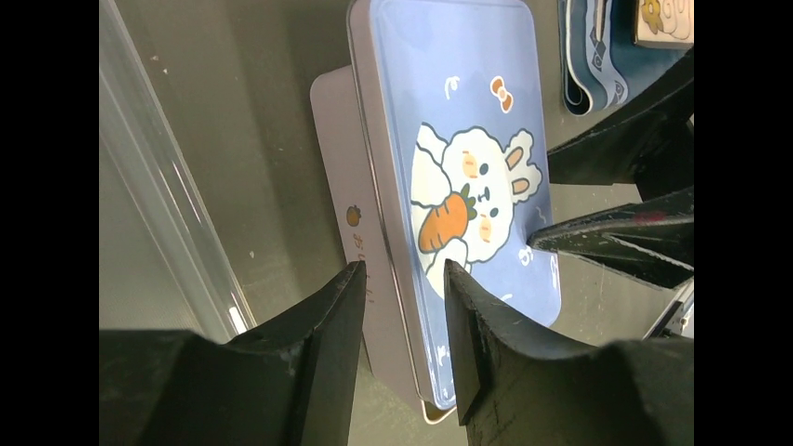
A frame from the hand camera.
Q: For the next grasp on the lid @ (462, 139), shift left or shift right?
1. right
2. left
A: 1. right
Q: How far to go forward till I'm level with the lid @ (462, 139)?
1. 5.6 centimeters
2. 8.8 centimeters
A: 1. 5.6 centimeters
